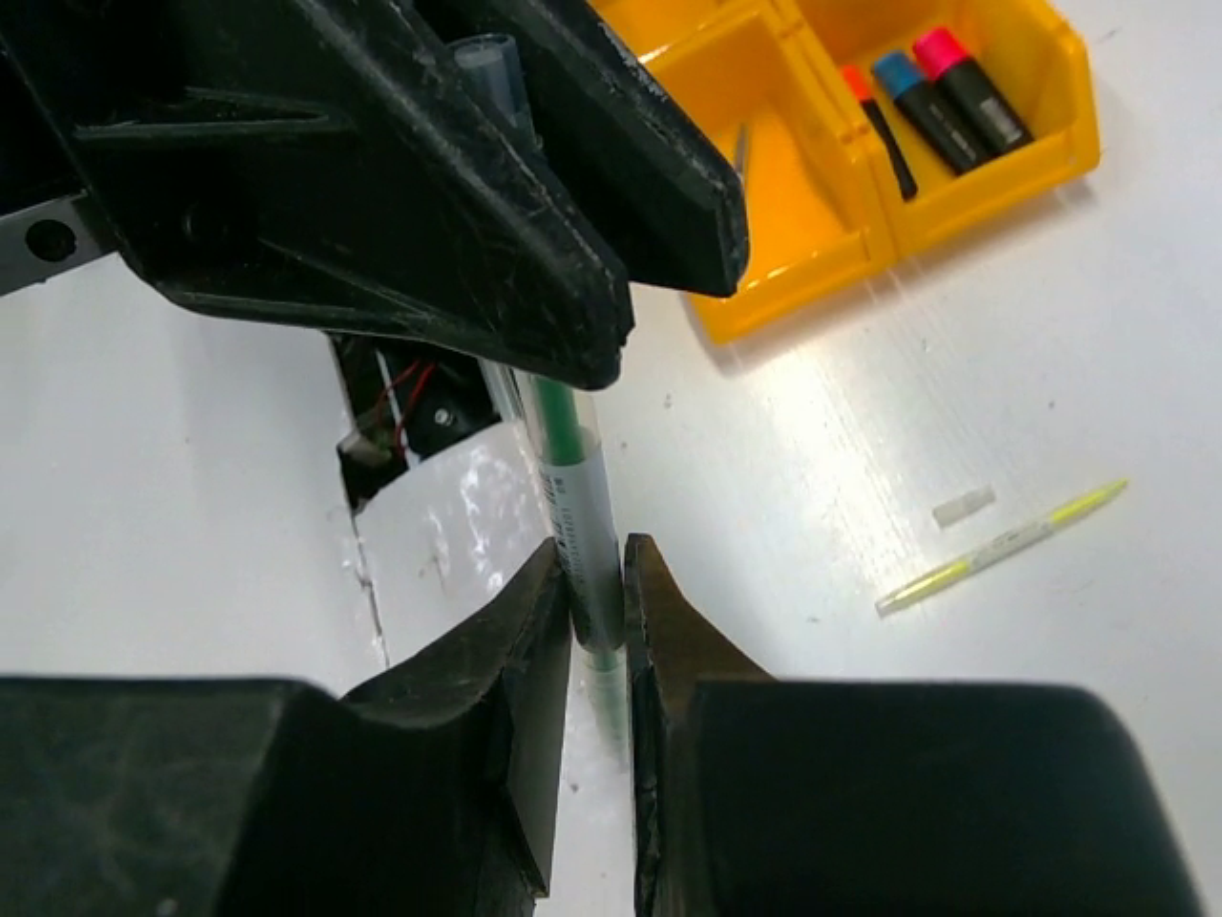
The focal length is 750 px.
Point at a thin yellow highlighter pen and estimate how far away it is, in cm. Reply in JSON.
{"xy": [1062, 516], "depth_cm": 39.7}
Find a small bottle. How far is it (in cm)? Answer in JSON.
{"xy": [951, 67], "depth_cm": 46.9}
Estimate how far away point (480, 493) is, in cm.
50.4
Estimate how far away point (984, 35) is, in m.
0.454
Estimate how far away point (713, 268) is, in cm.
9.2
